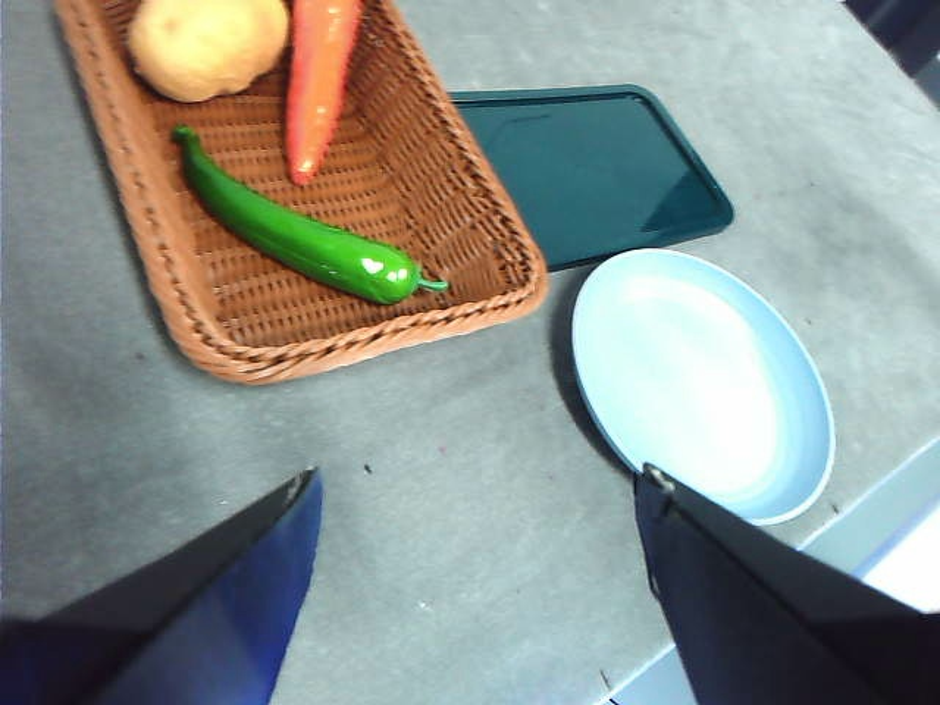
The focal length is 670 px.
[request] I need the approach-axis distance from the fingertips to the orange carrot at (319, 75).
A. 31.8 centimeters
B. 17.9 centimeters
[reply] A
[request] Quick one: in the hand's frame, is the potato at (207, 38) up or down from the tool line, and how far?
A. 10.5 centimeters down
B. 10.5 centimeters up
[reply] B
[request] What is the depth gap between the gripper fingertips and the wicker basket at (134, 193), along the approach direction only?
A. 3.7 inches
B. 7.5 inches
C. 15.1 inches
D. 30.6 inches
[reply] B
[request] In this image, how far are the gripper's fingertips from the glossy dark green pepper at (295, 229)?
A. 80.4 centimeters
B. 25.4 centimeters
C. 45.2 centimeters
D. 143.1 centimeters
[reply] B
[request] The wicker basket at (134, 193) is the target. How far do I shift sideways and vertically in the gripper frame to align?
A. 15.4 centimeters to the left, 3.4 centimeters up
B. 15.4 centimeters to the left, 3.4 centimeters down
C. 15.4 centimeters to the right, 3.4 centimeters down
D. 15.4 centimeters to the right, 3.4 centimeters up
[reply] A
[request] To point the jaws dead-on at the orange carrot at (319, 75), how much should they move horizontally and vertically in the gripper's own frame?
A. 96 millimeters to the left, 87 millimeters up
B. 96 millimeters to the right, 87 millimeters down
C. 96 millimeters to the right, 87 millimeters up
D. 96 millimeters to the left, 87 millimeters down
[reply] A
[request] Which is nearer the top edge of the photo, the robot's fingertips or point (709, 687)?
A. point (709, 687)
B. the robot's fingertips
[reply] B
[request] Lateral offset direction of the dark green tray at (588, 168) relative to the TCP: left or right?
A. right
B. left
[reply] A
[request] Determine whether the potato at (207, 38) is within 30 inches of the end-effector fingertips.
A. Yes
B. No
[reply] A
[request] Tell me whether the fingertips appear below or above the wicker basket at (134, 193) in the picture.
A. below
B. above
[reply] A
